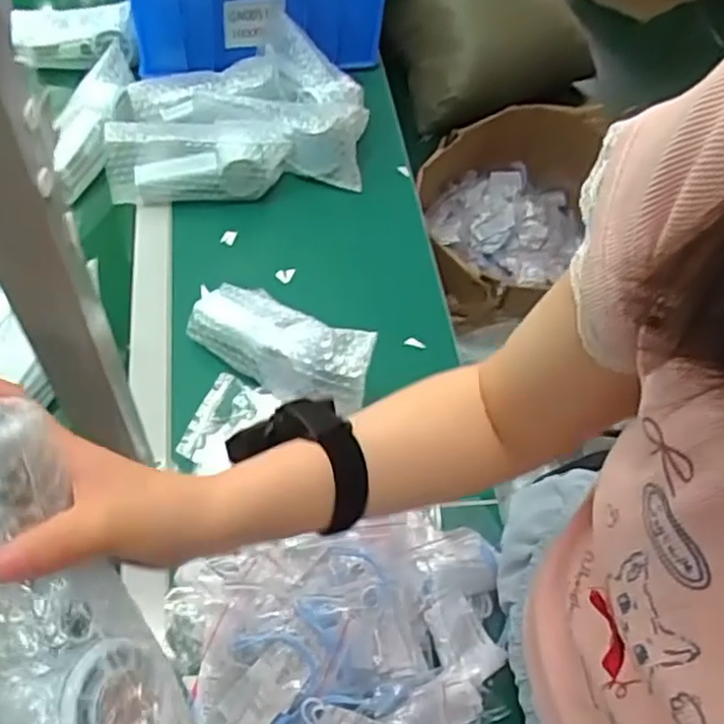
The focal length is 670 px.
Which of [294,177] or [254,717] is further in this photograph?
[294,177]

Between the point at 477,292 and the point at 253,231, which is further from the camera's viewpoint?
the point at 477,292

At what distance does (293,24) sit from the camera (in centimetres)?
92.9

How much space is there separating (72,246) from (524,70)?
2.006 metres

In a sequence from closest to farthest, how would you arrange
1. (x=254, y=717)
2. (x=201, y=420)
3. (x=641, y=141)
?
(x=641, y=141) → (x=254, y=717) → (x=201, y=420)

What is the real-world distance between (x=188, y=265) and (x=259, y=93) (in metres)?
0.226

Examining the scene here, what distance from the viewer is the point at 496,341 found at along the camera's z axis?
1325 mm

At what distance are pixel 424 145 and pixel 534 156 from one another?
58.9 centimetres

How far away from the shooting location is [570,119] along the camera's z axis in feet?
5.171

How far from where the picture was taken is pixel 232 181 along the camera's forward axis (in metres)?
0.803

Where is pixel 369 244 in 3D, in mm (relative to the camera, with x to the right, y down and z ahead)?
(2, -148, 920)

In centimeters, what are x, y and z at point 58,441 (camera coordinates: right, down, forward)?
(-13.1, 3.4, 27.2)

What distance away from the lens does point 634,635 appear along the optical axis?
260 mm

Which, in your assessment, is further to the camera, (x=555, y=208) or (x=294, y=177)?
(x=555, y=208)

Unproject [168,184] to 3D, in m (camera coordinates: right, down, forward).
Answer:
(-0.234, -0.207, 0.804)

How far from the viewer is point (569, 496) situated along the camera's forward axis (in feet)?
1.663

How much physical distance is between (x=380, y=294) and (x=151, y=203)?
333 millimetres

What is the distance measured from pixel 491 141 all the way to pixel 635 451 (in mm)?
1352

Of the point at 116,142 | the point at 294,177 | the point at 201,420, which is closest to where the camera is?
the point at 201,420

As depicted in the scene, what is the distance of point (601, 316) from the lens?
0.287 metres

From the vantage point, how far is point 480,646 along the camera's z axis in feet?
1.739

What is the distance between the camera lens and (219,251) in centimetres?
84.5

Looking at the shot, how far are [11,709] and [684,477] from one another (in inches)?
10.11
